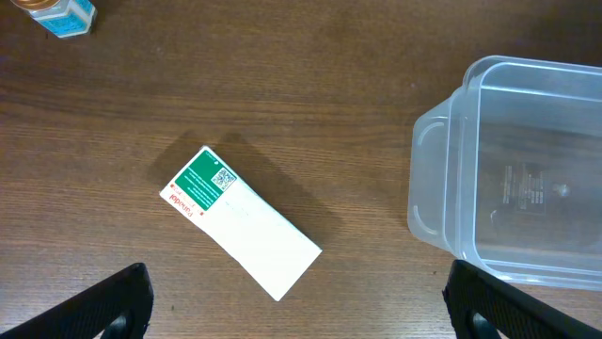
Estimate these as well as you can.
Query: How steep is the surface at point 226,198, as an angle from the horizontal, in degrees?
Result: ~1°.
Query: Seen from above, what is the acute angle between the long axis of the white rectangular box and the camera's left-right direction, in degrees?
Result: ~42°.
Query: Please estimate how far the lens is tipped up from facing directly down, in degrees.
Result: ~7°.
